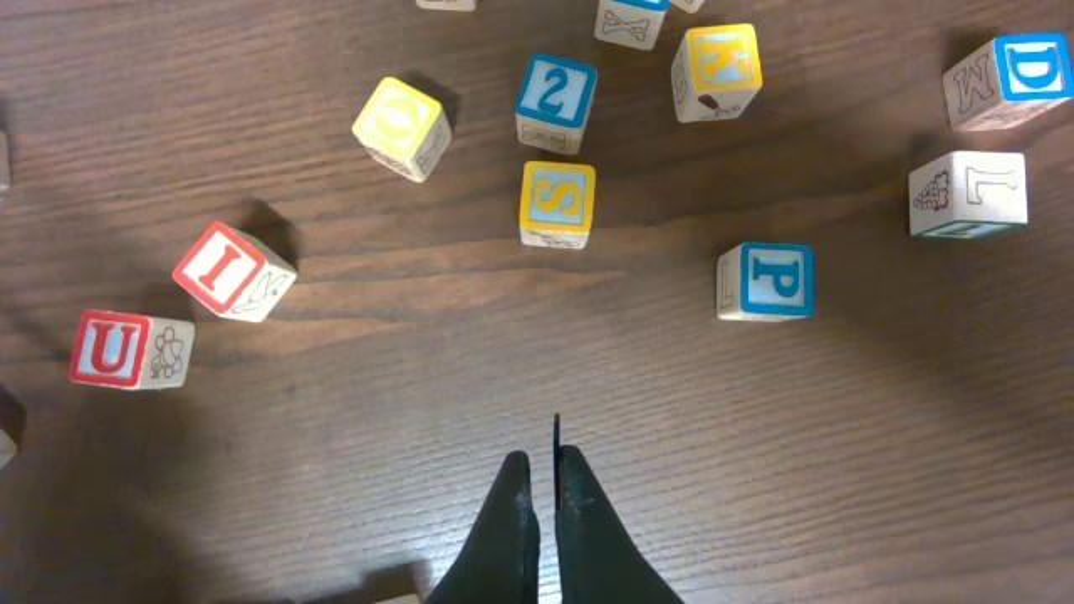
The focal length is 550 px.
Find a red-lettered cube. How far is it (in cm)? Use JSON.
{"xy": [232, 274], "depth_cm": 22.3}
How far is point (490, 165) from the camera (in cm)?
26.1
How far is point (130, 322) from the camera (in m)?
0.222
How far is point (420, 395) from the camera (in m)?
0.248
